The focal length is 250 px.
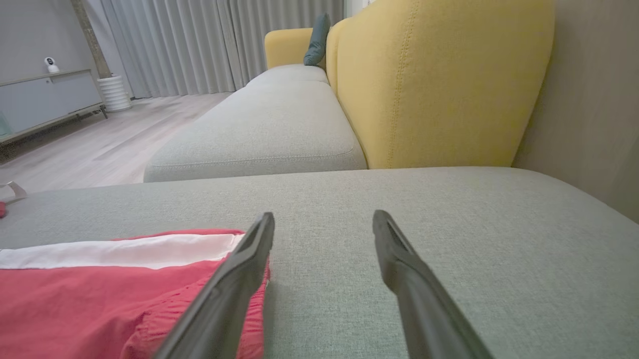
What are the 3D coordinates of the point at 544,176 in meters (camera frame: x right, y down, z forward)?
(0.377, -0.038, 0.402)

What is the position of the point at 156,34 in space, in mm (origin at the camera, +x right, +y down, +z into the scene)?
(-2115, -2146, 3085)

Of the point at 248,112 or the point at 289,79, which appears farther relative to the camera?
the point at 289,79

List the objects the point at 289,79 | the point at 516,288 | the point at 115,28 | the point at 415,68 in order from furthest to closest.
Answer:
the point at 115,28 → the point at 289,79 → the point at 415,68 → the point at 516,288

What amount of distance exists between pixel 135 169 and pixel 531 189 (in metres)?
1.721

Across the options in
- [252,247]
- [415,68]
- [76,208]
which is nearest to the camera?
[252,247]

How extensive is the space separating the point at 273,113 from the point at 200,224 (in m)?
0.559

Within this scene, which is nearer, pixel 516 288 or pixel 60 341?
pixel 60 341

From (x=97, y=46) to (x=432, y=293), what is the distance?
13.083ft

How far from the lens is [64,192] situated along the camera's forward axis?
0.418m

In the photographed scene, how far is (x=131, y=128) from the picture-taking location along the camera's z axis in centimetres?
214.5

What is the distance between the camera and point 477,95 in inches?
17.53

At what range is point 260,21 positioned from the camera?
309.7 cm

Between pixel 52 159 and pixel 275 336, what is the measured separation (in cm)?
235.9

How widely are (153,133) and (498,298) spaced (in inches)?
94.64

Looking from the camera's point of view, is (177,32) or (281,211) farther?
(177,32)

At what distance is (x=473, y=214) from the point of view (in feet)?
0.948

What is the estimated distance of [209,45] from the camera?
3.191 metres

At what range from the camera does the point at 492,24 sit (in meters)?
0.390

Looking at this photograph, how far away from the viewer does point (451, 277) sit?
0.700 feet

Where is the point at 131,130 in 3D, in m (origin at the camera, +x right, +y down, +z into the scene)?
(-1.633, -0.599, 2.085)

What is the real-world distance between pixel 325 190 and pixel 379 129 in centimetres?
27.0

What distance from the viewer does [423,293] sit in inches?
2.74
